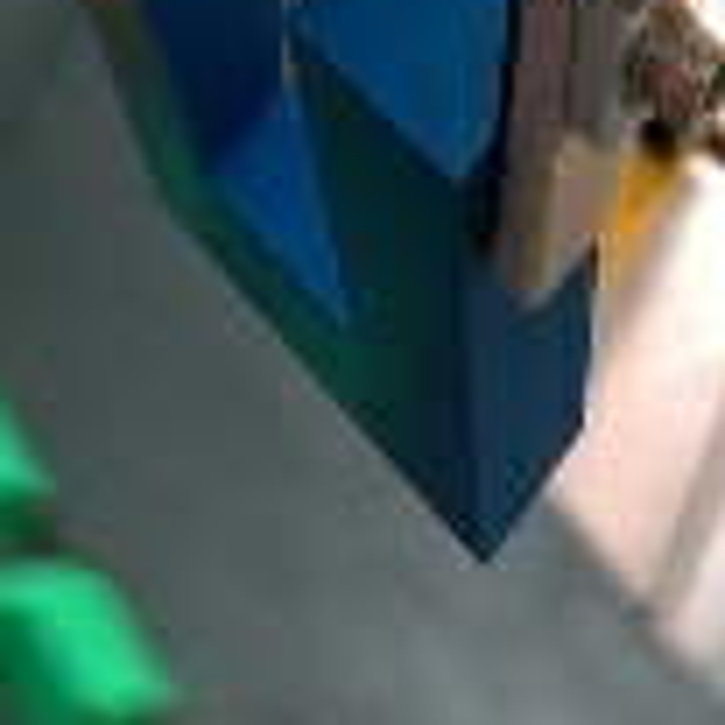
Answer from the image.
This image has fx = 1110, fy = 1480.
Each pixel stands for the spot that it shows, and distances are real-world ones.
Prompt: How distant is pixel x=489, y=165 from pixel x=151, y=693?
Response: 37.1 cm.

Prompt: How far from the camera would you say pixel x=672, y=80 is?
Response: 10.6 cm.

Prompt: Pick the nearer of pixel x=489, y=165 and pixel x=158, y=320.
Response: Pixel x=489, y=165.

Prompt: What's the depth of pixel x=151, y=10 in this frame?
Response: 18.4 cm.

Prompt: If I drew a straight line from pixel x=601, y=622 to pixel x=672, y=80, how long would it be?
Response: 43.8 cm.

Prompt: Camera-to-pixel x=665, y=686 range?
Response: 50.8 cm.

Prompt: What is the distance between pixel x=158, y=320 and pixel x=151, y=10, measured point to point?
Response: 41.1 cm.

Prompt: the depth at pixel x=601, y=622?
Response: 52.1 cm.

